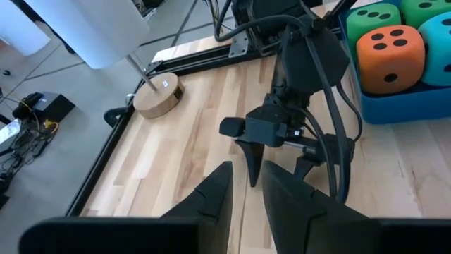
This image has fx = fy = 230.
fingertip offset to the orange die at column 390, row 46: 0.231m right, 0.056m up, 0.261m forward
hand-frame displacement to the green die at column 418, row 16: 0.294m right, 0.101m up, 0.304m forward
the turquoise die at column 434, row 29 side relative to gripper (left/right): Right
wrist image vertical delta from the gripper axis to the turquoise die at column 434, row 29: 0.079m up
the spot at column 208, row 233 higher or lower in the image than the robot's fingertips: Lower
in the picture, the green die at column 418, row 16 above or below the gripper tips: Above
